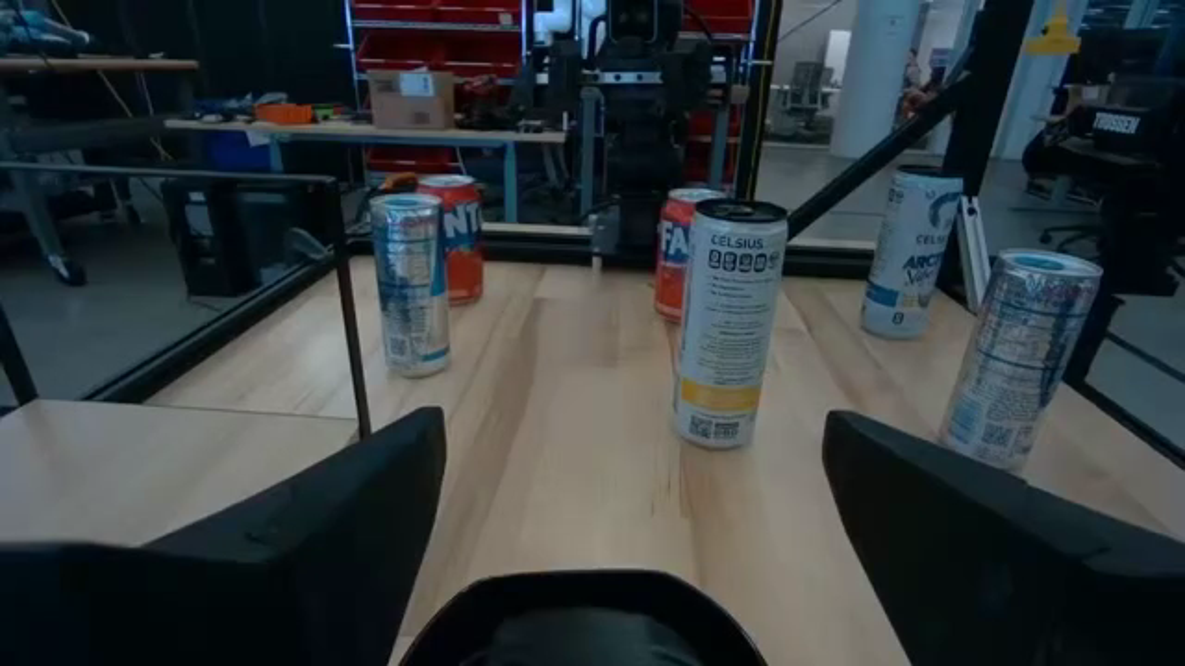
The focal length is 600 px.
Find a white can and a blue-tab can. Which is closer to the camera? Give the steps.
White can: at (923, 193), depth ≈ 52.1 cm
Blue-tab can: at (404, 213), depth ≈ 43.8 cm
Comparison: 43.8 < 52.1
Answer: blue-tab can
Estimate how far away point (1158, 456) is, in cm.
41.2
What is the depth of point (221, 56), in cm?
372.4
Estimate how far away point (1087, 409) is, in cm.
46.8
